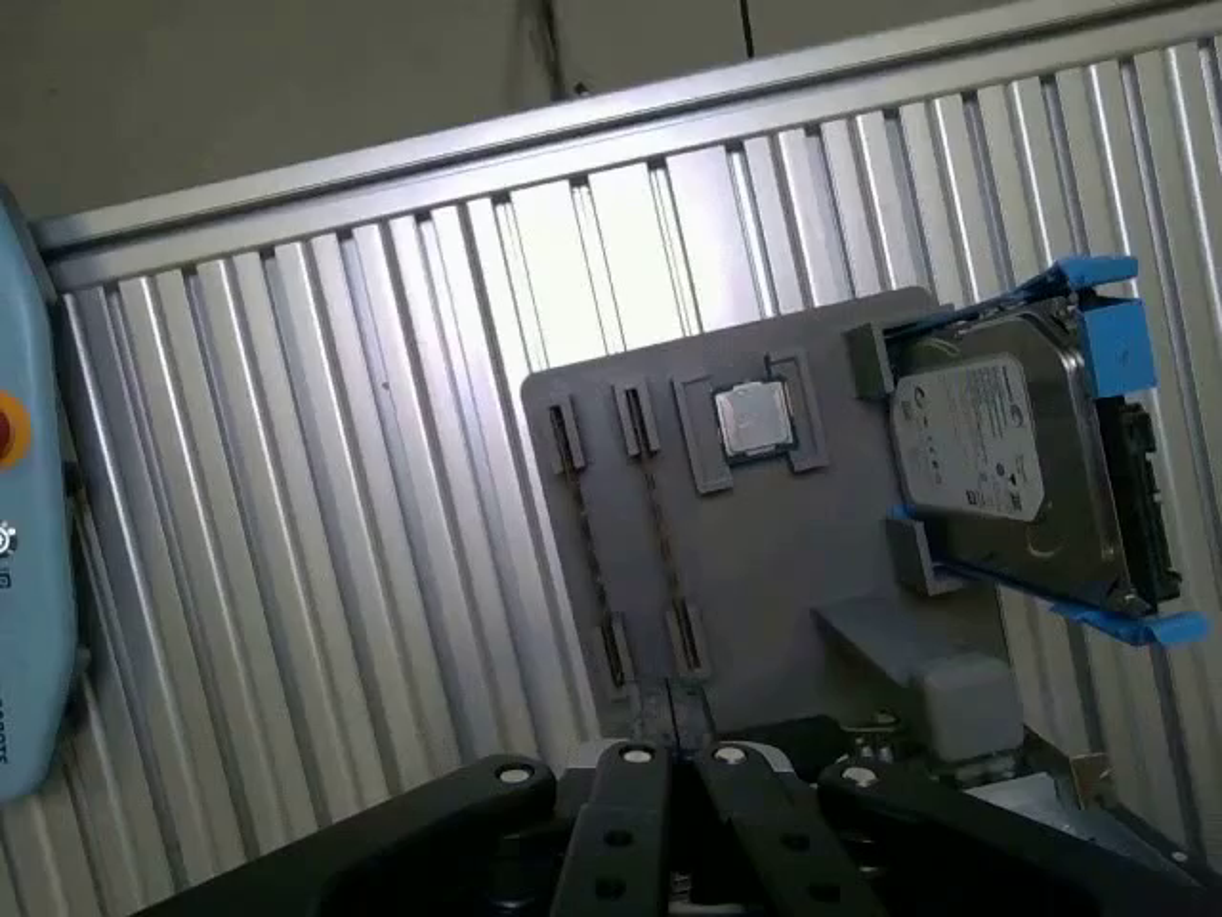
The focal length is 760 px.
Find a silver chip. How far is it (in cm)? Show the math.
Location: (753, 411)
Edge pixels: (747, 382), (760, 454)
Apparent size = sqrt((760 - 747)^2 + (454 - 382)^2) = 73 px
True size ≈ 3.4 cm
Depth = focal length * true size / apparent size = 760 * 3.4 / 73 = 35.4 cm
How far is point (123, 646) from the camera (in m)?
0.374
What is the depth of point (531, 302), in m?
0.371
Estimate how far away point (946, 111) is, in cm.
36.8
